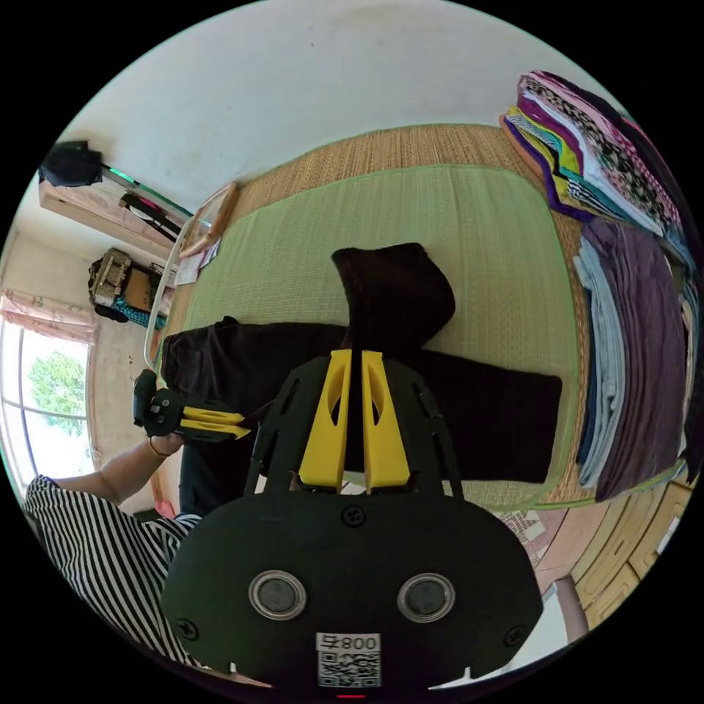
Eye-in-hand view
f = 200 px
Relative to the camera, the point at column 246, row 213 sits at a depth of 690 mm.
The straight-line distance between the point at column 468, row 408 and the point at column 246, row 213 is 1030 mm.
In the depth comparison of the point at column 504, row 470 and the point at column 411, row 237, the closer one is the point at column 504, row 470.
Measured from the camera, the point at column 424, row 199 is 380 mm away.
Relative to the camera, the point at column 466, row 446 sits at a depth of 284 mm.
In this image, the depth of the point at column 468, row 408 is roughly 293 mm.
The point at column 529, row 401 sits 253 mm from the camera.
